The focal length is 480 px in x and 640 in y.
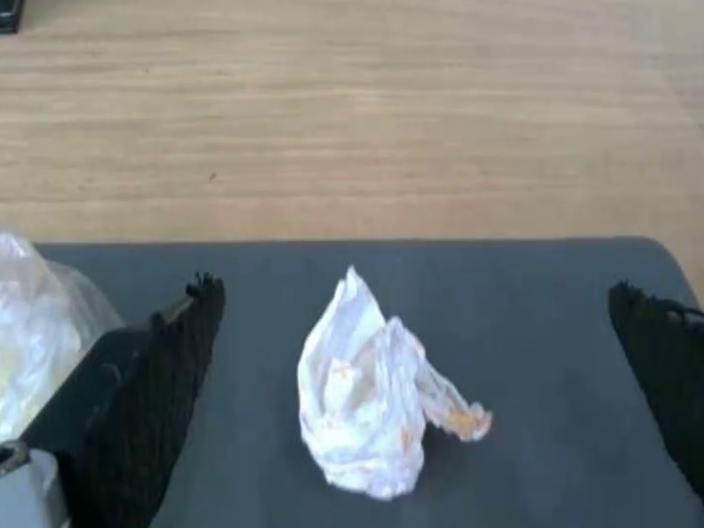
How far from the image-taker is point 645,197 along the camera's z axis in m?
0.28

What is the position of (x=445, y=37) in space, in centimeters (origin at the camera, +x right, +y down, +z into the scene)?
(6.6, -12.0, 33.8)

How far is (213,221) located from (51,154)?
0.279 feet

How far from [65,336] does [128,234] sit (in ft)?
0.37

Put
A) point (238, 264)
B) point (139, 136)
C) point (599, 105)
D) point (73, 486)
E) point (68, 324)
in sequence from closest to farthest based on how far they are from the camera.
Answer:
1. point (73, 486)
2. point (68, 324)
3. point (238, 264)
4. point (139, 136)
5. point (599, 105)

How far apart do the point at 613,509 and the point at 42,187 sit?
27.1cm

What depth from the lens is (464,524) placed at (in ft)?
0.54

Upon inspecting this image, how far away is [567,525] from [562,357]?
59 mm

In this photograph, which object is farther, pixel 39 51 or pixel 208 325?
pixel 39 51

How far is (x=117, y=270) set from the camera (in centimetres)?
20.4

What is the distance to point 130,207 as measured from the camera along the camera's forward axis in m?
0.23

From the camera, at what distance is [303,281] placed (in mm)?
209

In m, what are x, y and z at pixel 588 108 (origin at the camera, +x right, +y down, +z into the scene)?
(0.165, -0.081, 0.323)

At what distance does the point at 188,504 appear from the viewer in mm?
155

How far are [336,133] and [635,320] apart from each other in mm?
190

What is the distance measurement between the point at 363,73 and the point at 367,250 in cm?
11.5

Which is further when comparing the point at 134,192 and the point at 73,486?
the point at 134,192

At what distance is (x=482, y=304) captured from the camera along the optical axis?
21.7cm

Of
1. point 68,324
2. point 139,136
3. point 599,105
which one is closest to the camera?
point 68,324

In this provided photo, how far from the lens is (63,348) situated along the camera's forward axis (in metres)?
0.11

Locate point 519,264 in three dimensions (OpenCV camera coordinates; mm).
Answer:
(84, 0, 234)

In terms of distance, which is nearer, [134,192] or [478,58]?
[134,192]

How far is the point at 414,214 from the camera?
244mm
